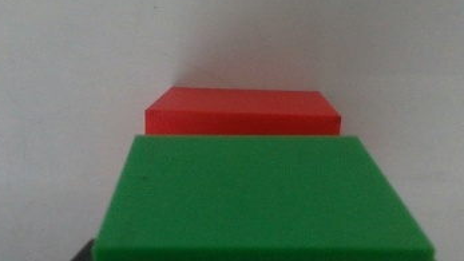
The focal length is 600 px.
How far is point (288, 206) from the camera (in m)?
0.11
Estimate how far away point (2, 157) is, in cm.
20.6
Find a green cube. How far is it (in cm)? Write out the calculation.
Location: (264, 252)
Opposite edges: (94, 252), (432, 252)
Size in the image = 432 − 94 = 338 px
Actual size ≈ 5.5 cm
Distance = focal length × actual size / size in the image = 600 × 5.5 / 338 = 9.8 cm
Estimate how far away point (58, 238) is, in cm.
21.3
